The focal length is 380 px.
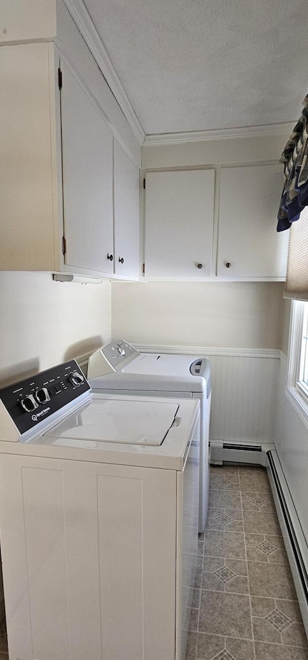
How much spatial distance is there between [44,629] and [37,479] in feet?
1.89

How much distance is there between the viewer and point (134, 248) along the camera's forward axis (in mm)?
2565

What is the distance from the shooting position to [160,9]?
1443 mm

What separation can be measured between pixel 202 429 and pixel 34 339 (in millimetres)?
989

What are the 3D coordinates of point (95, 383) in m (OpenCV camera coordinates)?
(-0.34, 0.32, 2.18)

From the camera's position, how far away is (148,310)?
310 cm

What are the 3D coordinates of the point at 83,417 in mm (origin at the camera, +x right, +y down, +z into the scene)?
(-287, 362, 1530)

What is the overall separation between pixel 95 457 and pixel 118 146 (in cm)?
167

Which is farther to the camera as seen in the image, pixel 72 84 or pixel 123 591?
pixel 72 84

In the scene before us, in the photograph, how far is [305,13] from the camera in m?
1.44

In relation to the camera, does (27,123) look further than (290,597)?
No

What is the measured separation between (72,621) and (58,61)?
1.91 m

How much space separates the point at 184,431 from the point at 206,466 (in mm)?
1017

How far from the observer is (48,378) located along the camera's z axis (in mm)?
1625

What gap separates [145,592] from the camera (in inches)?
46.3

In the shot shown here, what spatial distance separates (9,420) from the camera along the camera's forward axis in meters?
1.27

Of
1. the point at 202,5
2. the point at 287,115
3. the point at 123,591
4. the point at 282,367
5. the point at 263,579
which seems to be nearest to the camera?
the point at 123,591

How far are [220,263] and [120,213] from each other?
0.79 m

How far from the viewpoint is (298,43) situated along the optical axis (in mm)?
1600

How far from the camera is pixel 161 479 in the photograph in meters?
1.12

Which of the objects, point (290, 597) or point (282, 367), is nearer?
point (290, 597)

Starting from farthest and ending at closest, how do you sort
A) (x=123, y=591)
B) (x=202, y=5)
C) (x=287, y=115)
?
(x=287, y=115), (x=202, y=5), (x=123, y=591)

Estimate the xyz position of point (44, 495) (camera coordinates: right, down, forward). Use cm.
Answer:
(-37, 56, 124)
